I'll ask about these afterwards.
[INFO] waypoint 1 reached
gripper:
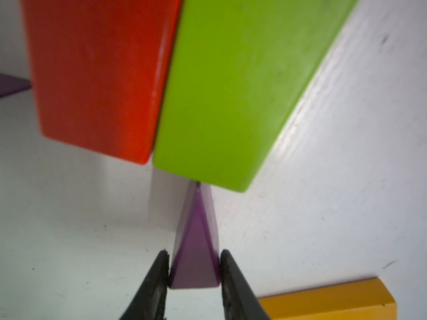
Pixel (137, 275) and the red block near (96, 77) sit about 151mm from each other.
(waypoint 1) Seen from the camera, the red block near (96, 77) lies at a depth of 37mm.
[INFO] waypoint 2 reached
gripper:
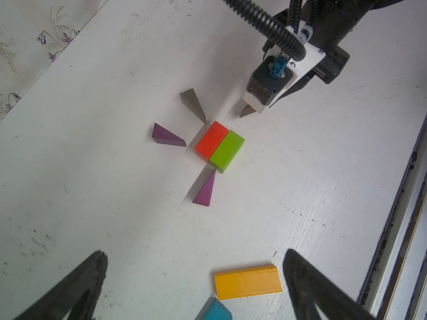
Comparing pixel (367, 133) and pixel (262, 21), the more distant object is pixel (367, 133).
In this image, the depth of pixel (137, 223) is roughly 292mm.
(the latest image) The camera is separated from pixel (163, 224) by 293mm.
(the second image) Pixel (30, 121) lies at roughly 336mm from the camera.
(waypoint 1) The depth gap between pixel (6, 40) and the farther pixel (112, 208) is 45mm.
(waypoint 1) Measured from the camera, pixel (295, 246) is 120mm away.
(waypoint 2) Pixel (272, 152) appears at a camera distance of 326mm.
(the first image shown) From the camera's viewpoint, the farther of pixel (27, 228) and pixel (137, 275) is pixel (137, 275).
